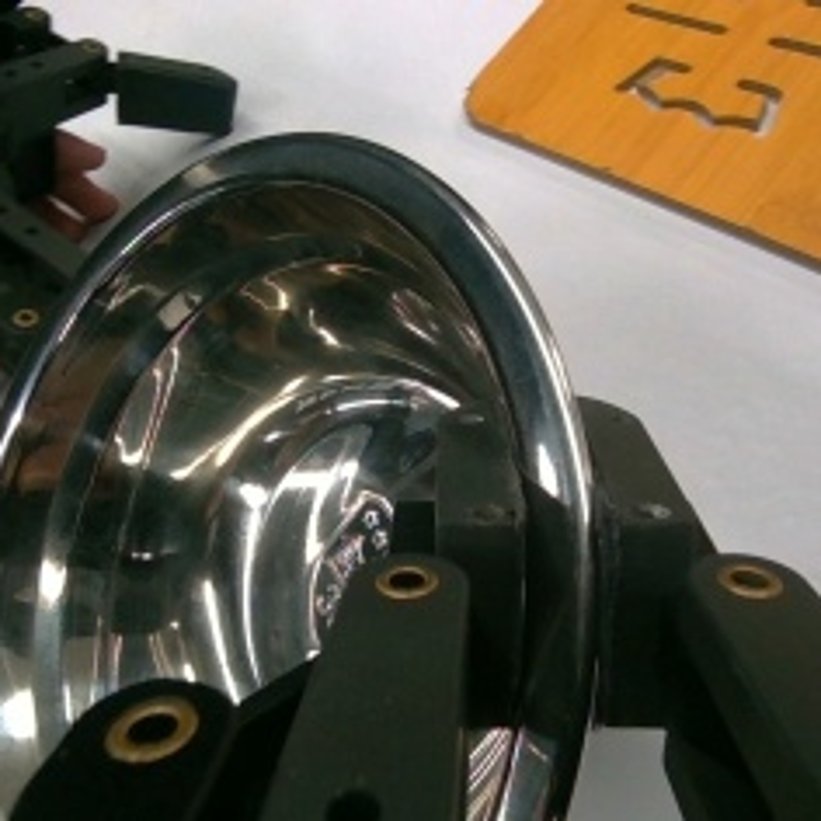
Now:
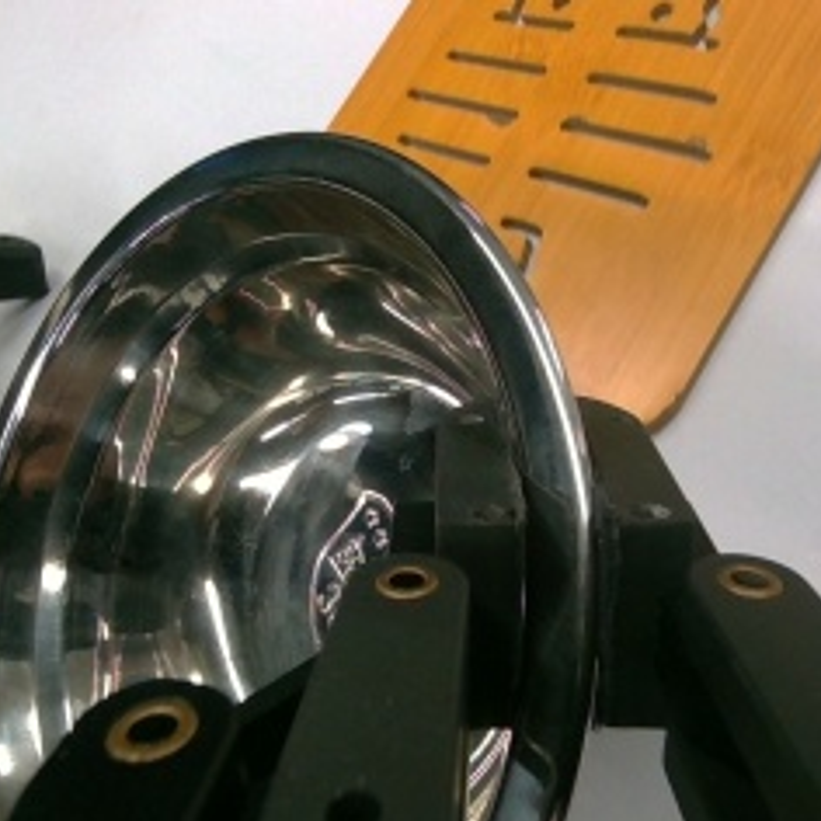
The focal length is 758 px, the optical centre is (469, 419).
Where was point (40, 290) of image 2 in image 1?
[223, 129]
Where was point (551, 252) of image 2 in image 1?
[790, 111]
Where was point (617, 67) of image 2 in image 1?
out of view
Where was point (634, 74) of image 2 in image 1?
out of view
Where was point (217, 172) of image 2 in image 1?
moved
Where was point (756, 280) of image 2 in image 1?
out of view
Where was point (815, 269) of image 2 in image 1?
out of view
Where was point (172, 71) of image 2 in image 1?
out of view
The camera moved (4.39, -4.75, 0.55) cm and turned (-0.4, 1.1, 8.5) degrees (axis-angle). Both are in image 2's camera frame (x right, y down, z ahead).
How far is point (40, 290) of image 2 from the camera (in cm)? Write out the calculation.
Match in image 1: (223, 129)
Lens distortion: small
With the camera's turn undone = (223, 129) rotated by (0.4, -1.1, -8.5) degrees = (165, 162)
Parallax in y = 162 − 290 = -128 px
Pixels from centre = 162 − 419 = -257 px
Depth = (focal length × move down − pixels from centre × move ahead) ÷ parallax = (758 × (-4.75) − (-257) × 0.55) ÷ (-128) = (-3600.5 − (-141.35)) ÷ (-128) = -3459.15 ÷ (-128) = 27.0 cm
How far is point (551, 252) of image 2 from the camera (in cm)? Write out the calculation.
Match in image 1: (790, 111)
Lens distortion: small
With the camera's turn undone = (790, 111) rotated by (0.4, -1.1, -8.5) degrees = (725, 64)
Parallax in y = 64 − 252 = -188 px
Pixels from centre = 64 − 419 = -355 px
Depth = (focal length × move down − pixels from centre × move ahead) ÷ parallax = (758 × (-4.75) − (-355) × 0.55) ÷ (-188) = (-3600.5 − (-195.25)) ÷ (-188) = -3405.25 ÷ (-188) = 18.1 cm
